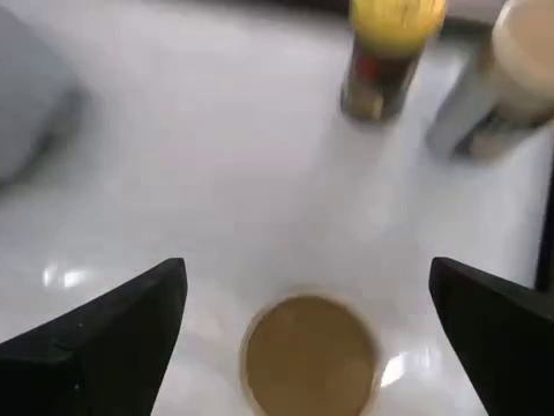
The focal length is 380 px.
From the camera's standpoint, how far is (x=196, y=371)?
0.26 m

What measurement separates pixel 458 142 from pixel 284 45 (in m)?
0.16

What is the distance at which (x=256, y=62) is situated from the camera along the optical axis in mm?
308

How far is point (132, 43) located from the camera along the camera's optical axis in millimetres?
321

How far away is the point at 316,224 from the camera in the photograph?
277 millimetres

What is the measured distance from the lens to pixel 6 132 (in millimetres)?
252

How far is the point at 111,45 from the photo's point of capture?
12.69 inches

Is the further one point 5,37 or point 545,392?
point 5,37

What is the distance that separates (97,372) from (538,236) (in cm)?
29.4

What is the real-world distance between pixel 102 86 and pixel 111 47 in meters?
0.04

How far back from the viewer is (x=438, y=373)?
248 mm

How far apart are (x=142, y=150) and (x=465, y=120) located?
0.24m

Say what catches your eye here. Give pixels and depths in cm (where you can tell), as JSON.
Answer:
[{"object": "tan-topped jar", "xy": [309, 354]}, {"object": "yellow-capped jar", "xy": [391, 52], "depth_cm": 19.9}]

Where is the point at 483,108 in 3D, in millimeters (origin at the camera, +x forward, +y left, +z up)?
(213, -118, 57)

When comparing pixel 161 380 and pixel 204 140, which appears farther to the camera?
pixel 204 140

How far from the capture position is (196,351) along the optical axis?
26.3cm

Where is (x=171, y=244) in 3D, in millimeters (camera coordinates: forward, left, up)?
(282, 80, -27)

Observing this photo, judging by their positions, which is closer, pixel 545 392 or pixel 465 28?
pixel 545 392
